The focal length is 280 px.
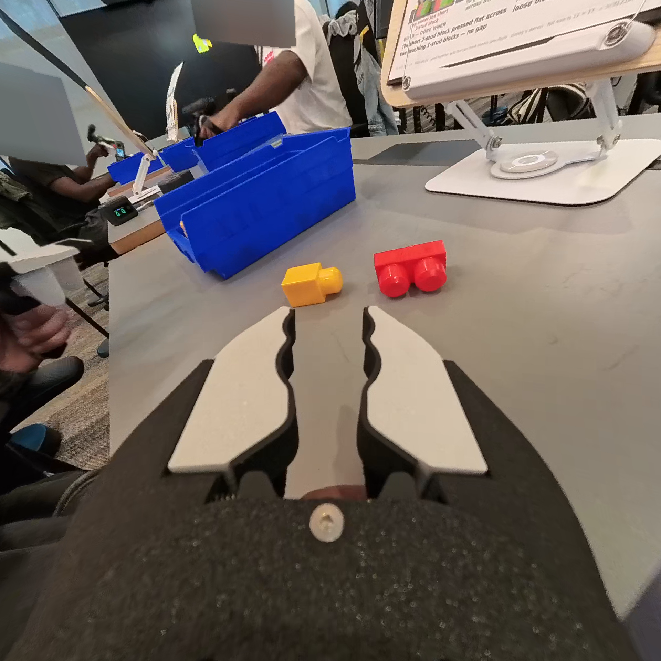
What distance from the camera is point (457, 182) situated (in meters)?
0.402

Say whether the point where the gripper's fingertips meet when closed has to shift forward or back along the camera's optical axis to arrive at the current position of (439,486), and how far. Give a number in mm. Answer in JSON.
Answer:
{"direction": "back", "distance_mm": 84}

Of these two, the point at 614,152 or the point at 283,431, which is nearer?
the point at 283,431

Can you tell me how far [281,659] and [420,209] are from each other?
0.428 meters

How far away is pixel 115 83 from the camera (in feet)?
8.990

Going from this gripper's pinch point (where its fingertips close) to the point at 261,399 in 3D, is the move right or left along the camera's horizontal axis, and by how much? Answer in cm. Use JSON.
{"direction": "left", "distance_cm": 1.9}

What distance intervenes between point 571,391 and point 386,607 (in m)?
0.181

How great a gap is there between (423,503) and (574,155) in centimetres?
48.3

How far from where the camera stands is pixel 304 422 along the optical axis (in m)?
0.201

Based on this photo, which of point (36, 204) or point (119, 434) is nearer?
point (119, 434)

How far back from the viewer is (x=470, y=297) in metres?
0.240

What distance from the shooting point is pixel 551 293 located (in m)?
0.217

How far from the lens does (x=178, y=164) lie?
1.359m

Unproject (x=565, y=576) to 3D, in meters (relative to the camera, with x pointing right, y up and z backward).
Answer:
(0.039, -0.041, -0.046)

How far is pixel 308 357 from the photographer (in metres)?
0.245

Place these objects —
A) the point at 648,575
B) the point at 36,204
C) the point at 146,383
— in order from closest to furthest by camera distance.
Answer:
the point at 648,575 < the point at 146,383 < the point at 36,204

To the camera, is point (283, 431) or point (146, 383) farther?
point (146, 383)

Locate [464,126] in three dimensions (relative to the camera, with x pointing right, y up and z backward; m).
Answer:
(0.179, 0.272, -0.368)

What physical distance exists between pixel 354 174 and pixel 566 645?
0.666 meters

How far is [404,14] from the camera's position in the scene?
0.331 metres

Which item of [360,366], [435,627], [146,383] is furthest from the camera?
[146,383]

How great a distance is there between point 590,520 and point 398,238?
0.300m

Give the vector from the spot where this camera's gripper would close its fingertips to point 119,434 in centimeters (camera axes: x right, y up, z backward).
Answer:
(-18.6, -10.2, -10.2)

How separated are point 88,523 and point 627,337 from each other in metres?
0.265

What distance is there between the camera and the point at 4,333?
30.9 cm

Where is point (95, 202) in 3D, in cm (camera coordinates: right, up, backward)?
(-165.6, 89.8, -195.2)

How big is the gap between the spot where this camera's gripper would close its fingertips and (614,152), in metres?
0.433
